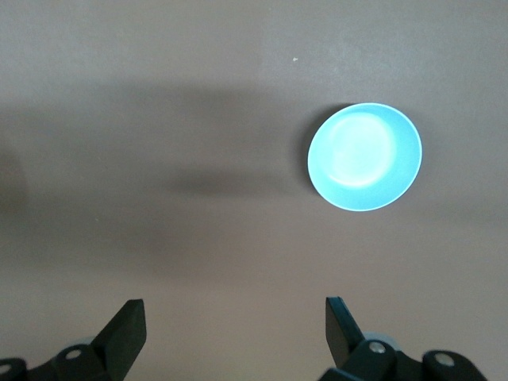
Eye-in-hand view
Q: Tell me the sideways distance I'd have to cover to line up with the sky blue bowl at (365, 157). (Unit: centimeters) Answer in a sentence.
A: Relative to the jaws, the side-to-side position of the sky blue bowl at (365, 157) is 14.2 cm right.
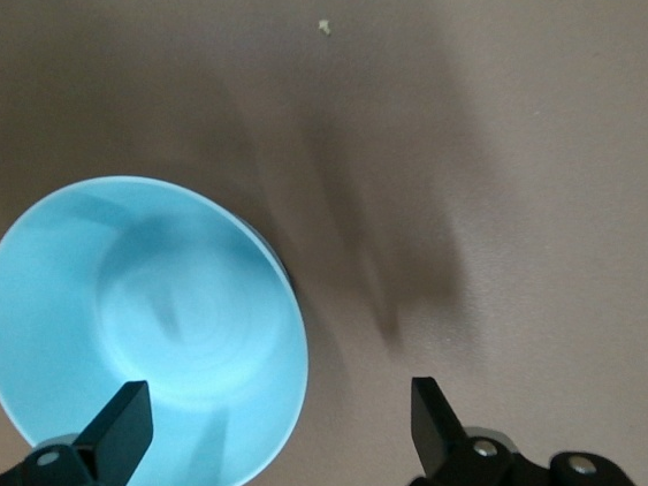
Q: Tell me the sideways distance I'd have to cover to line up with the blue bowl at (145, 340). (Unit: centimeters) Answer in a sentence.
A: Relative to the jaws, the side-to-side position of the blue bowl at (145, 340) is 6.1 cm left.
